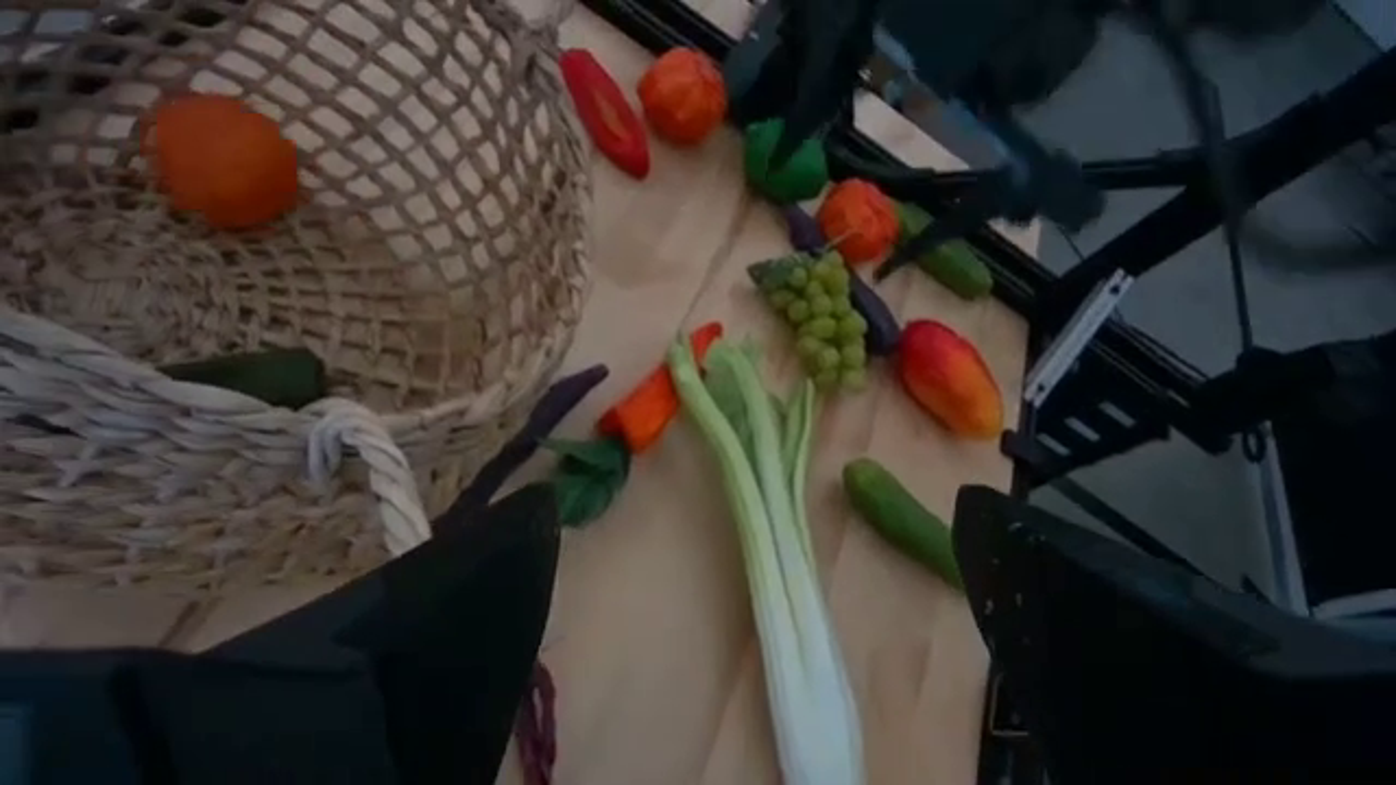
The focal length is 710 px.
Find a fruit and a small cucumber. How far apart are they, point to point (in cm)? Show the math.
Fruit: pixel (221, 153), depth ≈ 38.7 cm
Small cucumber: pixel (888, 509), depth ≈ 51.9 cm
Offset in the image plane ≈ 45.8 cm
Depth offset = 51.9 - 38.7 = 13.2 cm
Total distance = sqrt(offset in the image plane^2 + depth offset^2) = sqrt(45.8^2 + 13.2^2) = 47.7 cm
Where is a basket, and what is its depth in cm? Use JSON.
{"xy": [186, 489], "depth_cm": 22.6}
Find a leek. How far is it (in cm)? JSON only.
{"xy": [757, 428], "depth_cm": 47.9}
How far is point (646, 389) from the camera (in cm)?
47.7
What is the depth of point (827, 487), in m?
0.541
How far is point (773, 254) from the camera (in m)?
0.629
